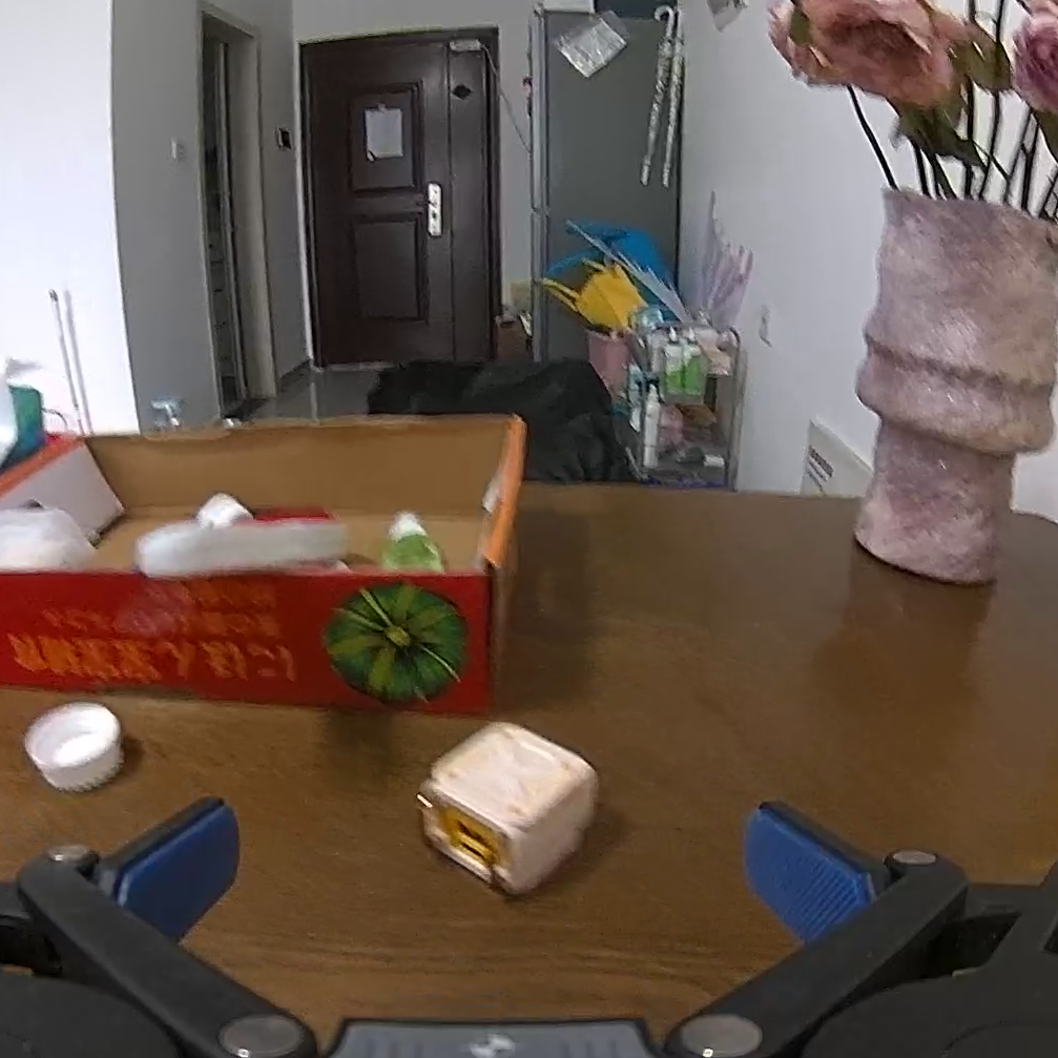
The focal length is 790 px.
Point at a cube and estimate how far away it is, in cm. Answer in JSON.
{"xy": [509, 806], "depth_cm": 24.1}
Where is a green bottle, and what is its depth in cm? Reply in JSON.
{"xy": [411, 545], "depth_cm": 42.4}
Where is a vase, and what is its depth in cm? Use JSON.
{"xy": [955, 391], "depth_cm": 38.2}
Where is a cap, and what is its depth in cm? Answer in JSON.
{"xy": [75, 748], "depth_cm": 28.7}
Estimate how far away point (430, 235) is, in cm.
424.1
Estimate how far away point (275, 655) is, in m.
0.323
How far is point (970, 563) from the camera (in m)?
0.435
